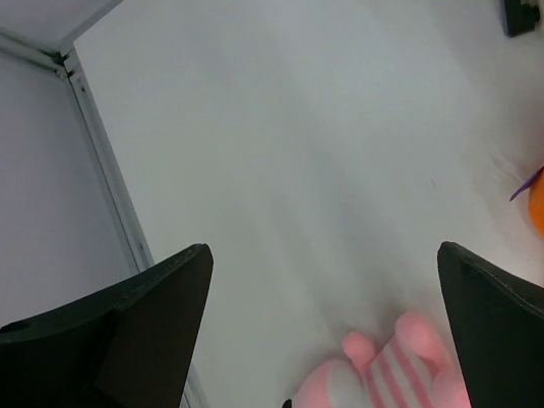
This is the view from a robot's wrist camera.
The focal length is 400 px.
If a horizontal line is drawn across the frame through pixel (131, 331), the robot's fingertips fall above it.
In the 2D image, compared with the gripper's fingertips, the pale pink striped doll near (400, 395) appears lower.
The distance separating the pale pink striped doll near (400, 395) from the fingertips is 9.7 in.
